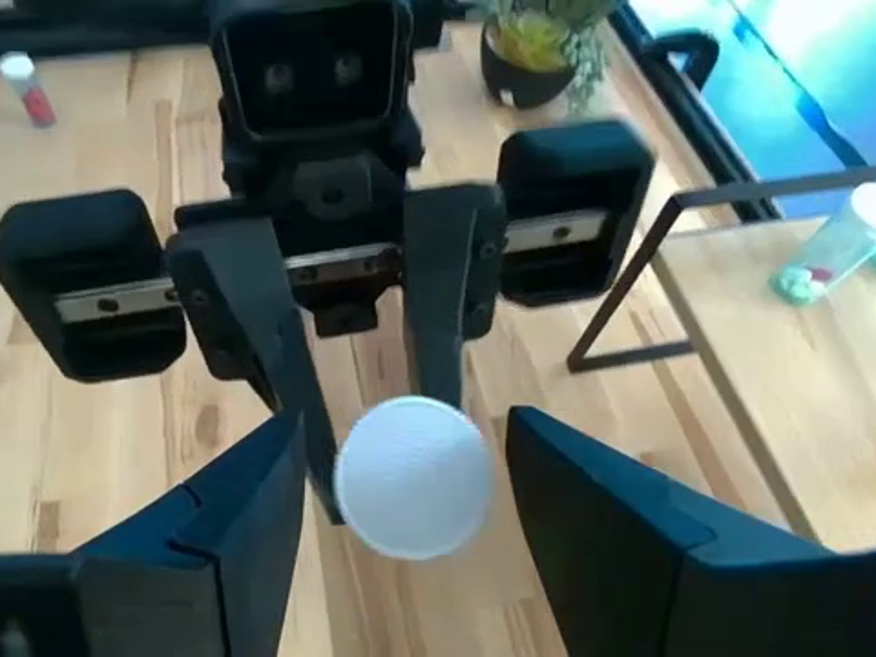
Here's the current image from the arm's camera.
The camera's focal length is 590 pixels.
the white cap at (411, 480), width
I'd estimate 0.027 m.
